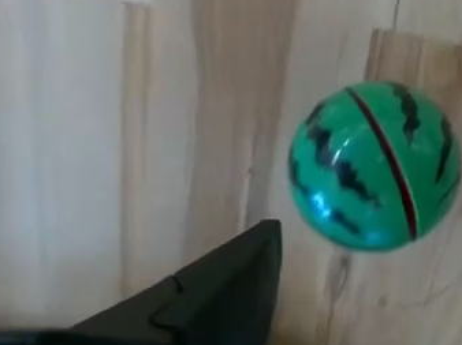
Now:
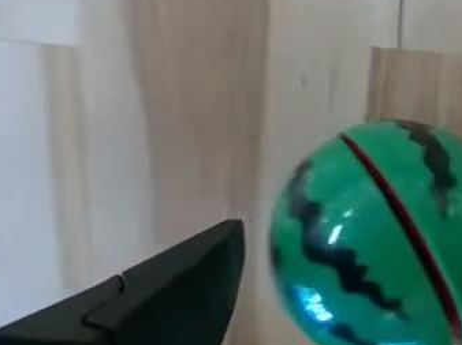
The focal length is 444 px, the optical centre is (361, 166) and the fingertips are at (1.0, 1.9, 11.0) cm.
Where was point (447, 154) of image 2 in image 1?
[416, 106]
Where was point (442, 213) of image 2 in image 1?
[411, 143]
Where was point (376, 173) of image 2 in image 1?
[370, 116]
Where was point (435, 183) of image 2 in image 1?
[406, 125]
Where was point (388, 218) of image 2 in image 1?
[375, 144]
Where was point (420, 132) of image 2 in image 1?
[401, 91]
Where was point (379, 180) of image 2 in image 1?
[371, 120]
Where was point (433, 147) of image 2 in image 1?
[407, 101]
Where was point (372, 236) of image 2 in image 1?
[362, 154]
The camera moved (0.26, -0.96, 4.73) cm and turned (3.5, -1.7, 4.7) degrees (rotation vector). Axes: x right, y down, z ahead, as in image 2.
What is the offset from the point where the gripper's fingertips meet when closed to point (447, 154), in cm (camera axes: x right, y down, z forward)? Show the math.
Match in image 1: (416, 106)
Lens distortion: small
Without the rotation = (416, 106) rotated by (-3.5, 1.7, -4.7) degrees = (425, 128)
Shift in y = 128 − 154 = -26 px
Pixels from centre = 128 − 166 = -38 px
Depth = (focal length × move down − pixels from centre × move ahead) ÷ shift = (444 × (-0.96) − (-38) × 4.73) ÷ (-26) = (-426.24 − (-179.74)) ÷ (-26) = -246.5 ÷ (-26) = 9.5 cm
Right of the camera = (x − centre x) × depth ÷ focal length = (447 − 361) × 9.5 ÷ 444 = 1.8 cm
Down from the camera = (y − centre y) × depth ÷ focal length = (154 − 166) × 9.5 ÷ 444 = -0.3 cm
Offset = (right, down, depth) − fingertips = (1.8, -0.3, 9.5) − (1.0, 1.9, 11.0) = (0.8, -2.2, -1.5) cm
Would closing now pinch that exact spot? no
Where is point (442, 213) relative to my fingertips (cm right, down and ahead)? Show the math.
Match in image 1: (411, 143)
Lens distortion: small
Without the rotation = (411, 143) rotated by (-3.5, 1.7, -4.7) degrees = (423, 166)
Shift in y = 166 − 213 = -47 px
Pixels from centre = 166 − 166 = 0 px
Depth = (focal length × move down − pixels from centre × move ahead) ÷ shift = (444 × (-0.96) − 0 × 4.73) ÷ (-47) = (-426.24 − 0) ÷ (-47) = -426.24 ÷ (-47) = 9.1 cm
Right of the camera = (x − centre x) × depth ÷ focal length = (442 − 361) × 9.1 ÷ 444 = 1.7 cm
Down from the camera = (y − centre y) × depth ÷ focal length = (213 − 166) × 9.1 ÷ 444 = 1.0 cm
Offset = (right, down, depth) − fingertips = (1.7, 1.0, 9.1) − (1.0, 1.9, 11.0) = (0.7, -0.9, -1.9) cm
Would closing now pinch that exact spot? maybe
